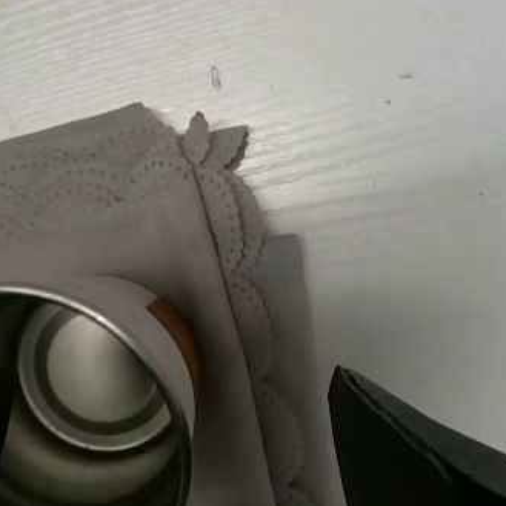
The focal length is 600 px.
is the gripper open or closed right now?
it looks open, with a wide gap between its fingers.
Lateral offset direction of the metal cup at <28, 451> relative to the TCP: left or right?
left
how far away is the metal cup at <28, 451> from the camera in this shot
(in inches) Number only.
7.5
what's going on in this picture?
an empty metal cup is sitting on a greyish cloth with a scalloped edge, on a white surface, with dark gripper parts at the edges of the view.
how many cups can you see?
there's just one cup.
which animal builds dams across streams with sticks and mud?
beavers do that.
